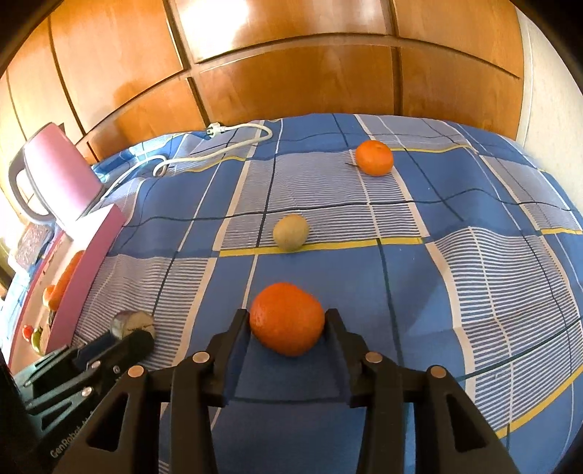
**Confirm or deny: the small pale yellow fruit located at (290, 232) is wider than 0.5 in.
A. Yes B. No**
A.

